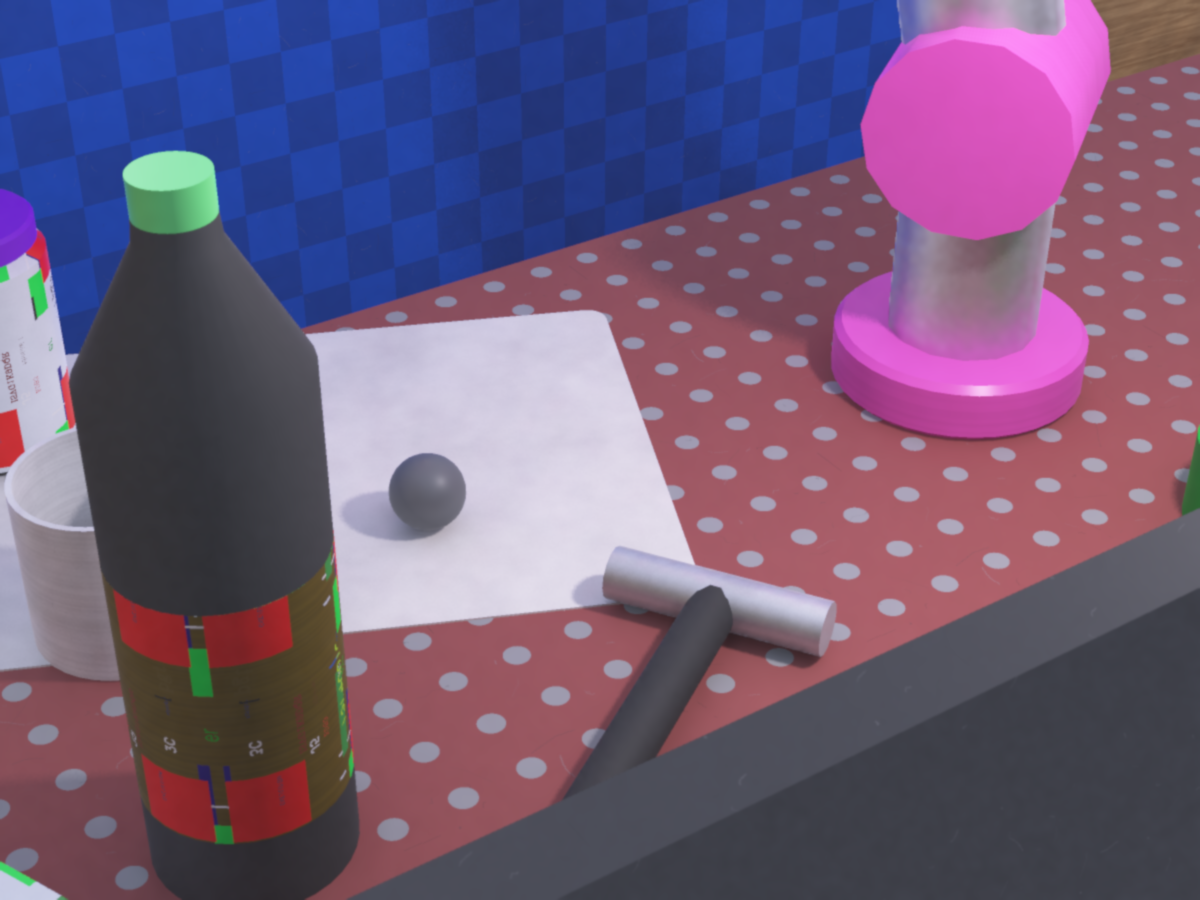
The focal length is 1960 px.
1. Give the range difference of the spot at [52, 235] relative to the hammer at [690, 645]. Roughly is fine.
Depth-wise, the spot at [52, 235] exceeds the hammer at [690, 645] by 49 centimeters.
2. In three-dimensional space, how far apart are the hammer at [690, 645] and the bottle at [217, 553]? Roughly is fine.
The direct distance between the hammer at [690, 645] and the bottle at [217, 553] works out to 27 centimeters.
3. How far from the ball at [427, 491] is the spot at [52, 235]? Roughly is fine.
distance from the spot at [52, 235] to the ball at [427, 491] is roughly 53 centimeters
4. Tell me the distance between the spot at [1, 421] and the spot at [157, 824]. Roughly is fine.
Between the spot at [1, 421] and the spot at [157, 824], the distance is 32 centimeters.
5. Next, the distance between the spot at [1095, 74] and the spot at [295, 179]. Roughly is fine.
The distance of the spot at [1095, 74] from the spot at [295, 179] is about 66 centimeters.
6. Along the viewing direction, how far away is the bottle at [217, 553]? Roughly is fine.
In camera coordinates, the bottle at [217, 553] has a depth of 69 centimeters.
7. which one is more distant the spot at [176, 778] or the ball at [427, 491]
Of the spot at [176, 778] and the ball at [427, 491], the one sitting further away is the ball at [427, 491].
